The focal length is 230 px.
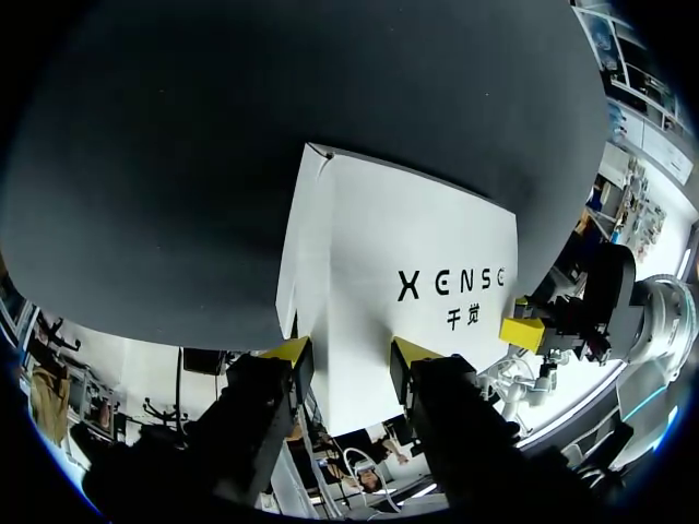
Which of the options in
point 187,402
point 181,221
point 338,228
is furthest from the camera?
point 187,402

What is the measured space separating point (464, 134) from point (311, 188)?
140mm

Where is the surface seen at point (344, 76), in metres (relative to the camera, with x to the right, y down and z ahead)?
(-0.004, -0.109, 0.109)

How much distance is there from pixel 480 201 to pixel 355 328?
13.3 cm

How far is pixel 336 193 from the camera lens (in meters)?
0.10

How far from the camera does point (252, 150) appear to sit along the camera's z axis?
12.0 centimetres

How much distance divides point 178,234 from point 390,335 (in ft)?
0.52

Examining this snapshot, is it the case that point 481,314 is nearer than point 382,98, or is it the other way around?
point 382,98

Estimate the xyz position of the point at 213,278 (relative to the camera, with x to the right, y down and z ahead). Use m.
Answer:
(-0.110, 0.018, 0.161)

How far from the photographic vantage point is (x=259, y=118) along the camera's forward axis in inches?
4.32

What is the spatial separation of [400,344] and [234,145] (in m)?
0.15

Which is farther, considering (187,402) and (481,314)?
(187,402)

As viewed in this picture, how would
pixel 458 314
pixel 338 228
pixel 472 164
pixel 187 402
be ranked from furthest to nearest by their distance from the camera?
pixel 187 402 > pixel 472 164 > pixel 458 314 > pixel 338 228

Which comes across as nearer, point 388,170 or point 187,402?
point 388,170

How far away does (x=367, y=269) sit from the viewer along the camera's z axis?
0.12 metres

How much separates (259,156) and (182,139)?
0.05 meters

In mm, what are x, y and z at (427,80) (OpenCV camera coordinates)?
(54, -126, 122)

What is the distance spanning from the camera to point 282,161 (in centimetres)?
13.1

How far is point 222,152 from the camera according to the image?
113 mm

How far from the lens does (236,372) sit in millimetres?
75

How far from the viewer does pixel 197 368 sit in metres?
0.84

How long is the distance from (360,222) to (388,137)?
0.250 feet

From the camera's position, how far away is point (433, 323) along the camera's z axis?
14.3cm
